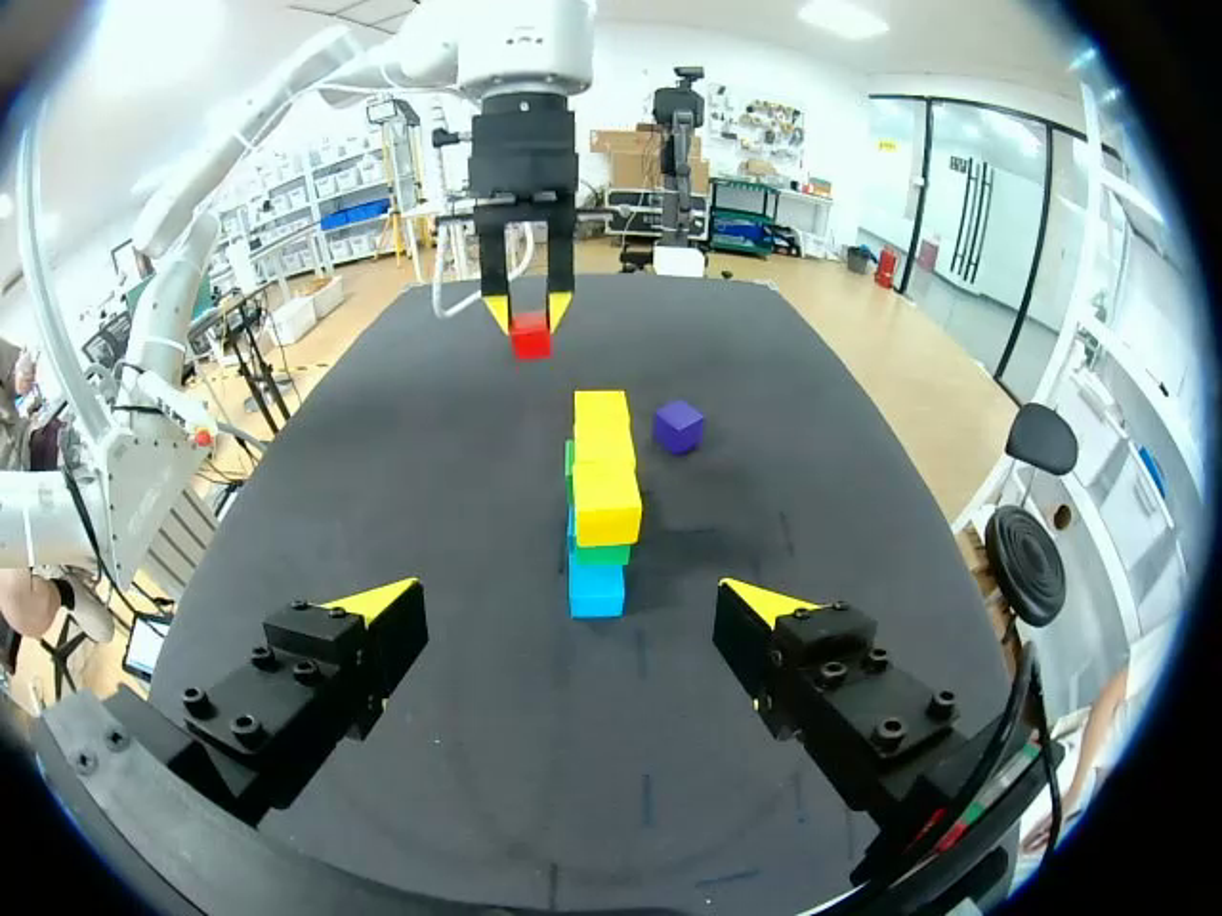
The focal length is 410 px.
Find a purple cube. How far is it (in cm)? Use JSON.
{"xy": [676, 420], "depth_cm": 32.0}
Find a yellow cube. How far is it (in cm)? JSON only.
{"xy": [604, 487], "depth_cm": 18.9}
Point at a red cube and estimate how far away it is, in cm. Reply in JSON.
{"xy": [527, 329], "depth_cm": 31.6}
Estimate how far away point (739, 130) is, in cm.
310.6
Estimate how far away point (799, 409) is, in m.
0.377
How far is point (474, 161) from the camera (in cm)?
20.2
